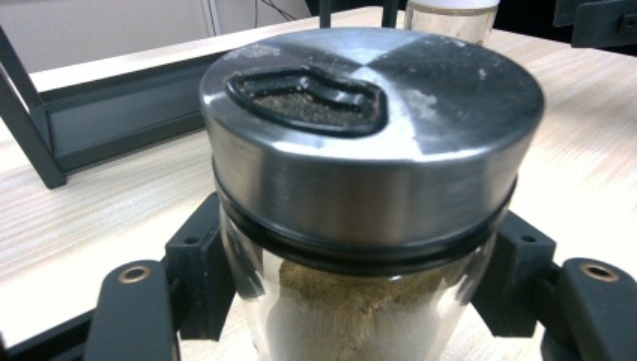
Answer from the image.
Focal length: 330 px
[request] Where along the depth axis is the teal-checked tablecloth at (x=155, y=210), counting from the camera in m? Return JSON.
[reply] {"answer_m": null}
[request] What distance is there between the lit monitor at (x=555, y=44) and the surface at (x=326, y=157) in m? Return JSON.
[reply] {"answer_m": null}
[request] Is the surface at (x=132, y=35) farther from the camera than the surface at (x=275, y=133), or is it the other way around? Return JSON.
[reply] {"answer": "surface at (x=132, y=35)"}
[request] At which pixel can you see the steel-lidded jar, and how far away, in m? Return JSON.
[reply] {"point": [371, 188], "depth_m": 0.049}
